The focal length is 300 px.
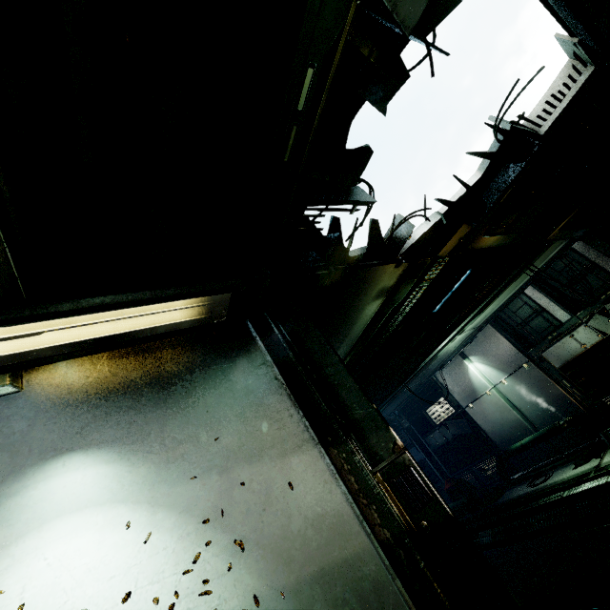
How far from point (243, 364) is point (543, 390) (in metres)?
11.9

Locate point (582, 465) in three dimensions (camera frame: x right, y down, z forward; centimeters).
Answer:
(742, 429, 815)

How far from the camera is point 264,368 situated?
1.85 meters

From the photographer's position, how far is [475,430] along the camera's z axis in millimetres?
12227

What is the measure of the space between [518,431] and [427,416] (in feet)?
12.0

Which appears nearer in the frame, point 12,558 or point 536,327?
point 12,558

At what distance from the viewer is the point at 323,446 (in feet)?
5.34

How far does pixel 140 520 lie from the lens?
1.18m

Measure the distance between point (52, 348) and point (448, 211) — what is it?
13.6ft

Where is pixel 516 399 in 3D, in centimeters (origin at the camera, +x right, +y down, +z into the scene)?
(748, 336, 1081)

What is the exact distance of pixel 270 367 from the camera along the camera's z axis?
6.15 feet

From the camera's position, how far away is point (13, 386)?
1356 mm

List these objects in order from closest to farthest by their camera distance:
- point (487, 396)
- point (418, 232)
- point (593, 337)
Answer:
point (418, 232), point (593, 337), point (487, 396)

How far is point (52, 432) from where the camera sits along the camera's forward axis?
1.29 m

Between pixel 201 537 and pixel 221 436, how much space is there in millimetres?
400

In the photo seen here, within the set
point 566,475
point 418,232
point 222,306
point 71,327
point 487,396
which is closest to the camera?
point 71,327

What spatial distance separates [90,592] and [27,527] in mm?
317

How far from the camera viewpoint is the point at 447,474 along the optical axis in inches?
524

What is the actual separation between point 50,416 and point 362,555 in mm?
1486

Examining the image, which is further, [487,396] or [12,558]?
[487,396]

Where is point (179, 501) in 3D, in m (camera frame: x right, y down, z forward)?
(-0.52, 0.81, 1.26)

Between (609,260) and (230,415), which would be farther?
(609,260)

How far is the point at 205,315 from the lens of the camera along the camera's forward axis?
1.84 meters
